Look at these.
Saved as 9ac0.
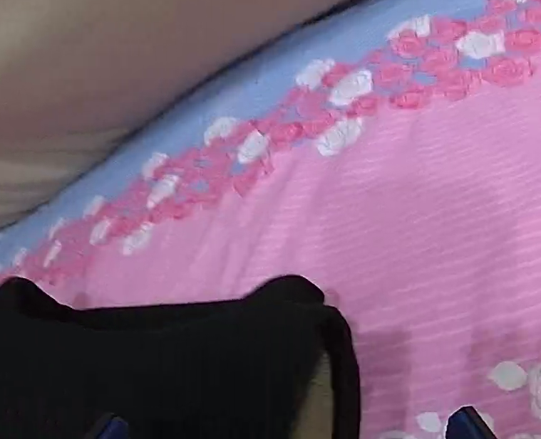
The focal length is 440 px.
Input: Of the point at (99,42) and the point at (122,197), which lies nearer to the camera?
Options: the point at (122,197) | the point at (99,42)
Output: the point at (99,42)
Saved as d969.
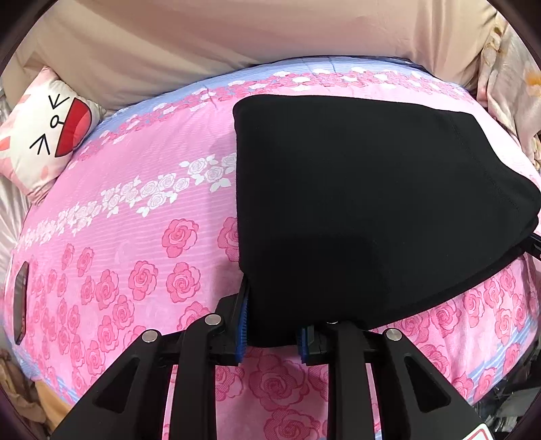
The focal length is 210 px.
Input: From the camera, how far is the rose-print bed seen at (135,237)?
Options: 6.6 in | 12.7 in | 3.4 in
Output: 6.6 in
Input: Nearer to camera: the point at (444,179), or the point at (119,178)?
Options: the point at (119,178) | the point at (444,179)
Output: the point at (444,179)
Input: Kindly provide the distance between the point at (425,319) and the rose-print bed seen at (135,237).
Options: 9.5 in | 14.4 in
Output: 9.5 in
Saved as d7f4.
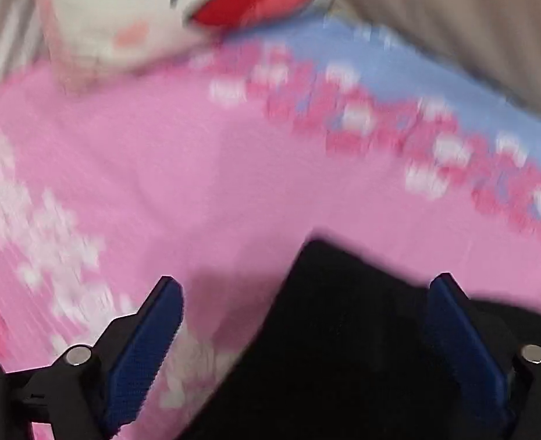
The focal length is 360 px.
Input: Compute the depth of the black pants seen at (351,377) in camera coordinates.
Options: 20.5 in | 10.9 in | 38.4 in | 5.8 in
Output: 5.8 in
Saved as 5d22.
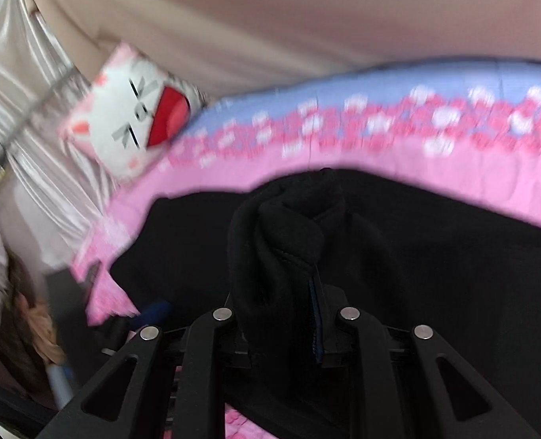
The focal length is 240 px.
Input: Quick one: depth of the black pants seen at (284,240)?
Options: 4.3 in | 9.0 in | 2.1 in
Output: 4.3 in
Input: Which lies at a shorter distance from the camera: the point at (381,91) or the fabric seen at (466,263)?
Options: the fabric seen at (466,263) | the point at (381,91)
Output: the fabric seen at (466,263)
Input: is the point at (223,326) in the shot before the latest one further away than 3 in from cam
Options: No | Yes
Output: Yes
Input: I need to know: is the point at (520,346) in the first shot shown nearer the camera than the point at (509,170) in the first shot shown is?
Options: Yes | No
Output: Yes
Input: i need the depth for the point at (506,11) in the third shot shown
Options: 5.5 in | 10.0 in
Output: 10.0 in
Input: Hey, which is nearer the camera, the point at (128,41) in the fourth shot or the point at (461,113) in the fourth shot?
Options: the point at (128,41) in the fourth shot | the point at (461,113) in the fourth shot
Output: the point at (461,113) in the fourth shot
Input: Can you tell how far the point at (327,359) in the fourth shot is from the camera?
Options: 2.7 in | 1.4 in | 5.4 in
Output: 2.7 in
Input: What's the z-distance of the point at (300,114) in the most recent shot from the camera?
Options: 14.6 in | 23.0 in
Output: 14.6 in
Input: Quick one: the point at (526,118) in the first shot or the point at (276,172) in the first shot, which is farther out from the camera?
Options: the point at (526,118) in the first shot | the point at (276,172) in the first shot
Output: the point at (276,172) in the first shot
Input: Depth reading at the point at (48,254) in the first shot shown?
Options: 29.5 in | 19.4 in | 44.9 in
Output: 19.4 in
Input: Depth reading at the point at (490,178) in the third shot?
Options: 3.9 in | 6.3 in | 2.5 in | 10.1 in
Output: 10.1 in
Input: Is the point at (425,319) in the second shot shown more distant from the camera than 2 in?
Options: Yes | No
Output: Yes
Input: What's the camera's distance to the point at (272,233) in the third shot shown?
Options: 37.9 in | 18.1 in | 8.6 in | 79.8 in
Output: 8.6 in
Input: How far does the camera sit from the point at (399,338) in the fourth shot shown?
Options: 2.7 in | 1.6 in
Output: 2.7 in
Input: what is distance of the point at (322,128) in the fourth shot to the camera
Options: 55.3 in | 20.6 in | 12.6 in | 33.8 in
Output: 12.6 in
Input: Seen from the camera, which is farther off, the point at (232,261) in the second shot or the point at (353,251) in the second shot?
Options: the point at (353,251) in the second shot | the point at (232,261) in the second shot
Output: the point at (232,261) in the second shot
